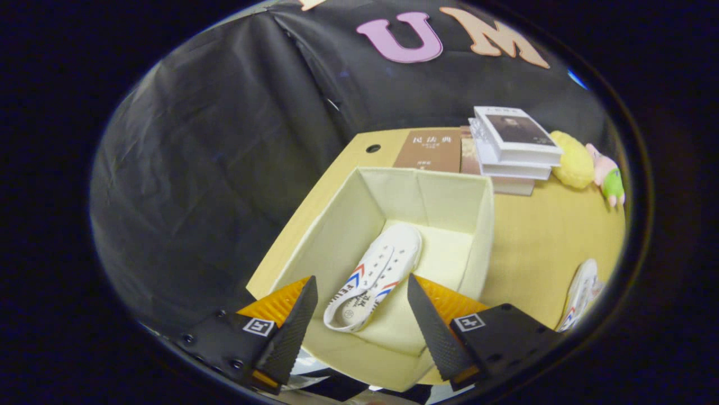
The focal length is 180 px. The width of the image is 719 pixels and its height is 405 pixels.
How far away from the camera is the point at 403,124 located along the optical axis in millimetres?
787

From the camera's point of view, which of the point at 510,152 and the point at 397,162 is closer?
the point at 510,152

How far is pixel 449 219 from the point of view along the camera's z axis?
0.940 feet

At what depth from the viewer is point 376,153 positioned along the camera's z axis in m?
0.647

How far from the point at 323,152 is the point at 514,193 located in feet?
2.646

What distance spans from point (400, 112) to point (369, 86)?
0.679ft

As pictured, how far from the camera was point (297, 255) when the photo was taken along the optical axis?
8.68 inches

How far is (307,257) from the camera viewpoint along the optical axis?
0.234 meters

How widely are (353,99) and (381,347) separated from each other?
1036mm

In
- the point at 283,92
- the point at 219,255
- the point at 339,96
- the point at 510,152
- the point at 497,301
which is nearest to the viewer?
the point at 497,301

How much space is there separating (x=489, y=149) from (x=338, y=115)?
76.8cm

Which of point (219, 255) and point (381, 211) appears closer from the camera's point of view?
point (381, 211)

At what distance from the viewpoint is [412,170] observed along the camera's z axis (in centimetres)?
23.5

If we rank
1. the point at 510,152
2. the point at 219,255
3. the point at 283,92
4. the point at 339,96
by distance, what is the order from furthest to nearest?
the point at 339,96
the point at 283,92
the point at 219,255
the point at 510,152

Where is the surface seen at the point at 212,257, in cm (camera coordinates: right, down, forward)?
(-56.4, 20.4, 49.6)

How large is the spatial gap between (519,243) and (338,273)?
1.129ft

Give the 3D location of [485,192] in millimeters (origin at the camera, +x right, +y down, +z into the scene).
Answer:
(152, -25, 192)

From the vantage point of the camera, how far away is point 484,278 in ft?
0.394

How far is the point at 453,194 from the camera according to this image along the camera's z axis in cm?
23.2

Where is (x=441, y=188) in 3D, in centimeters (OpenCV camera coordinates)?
(10.6, -3.4, 23.4)

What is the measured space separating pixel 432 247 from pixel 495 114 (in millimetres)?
466

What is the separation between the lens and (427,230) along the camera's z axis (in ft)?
1.109

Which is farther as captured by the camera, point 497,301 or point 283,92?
point 283,92
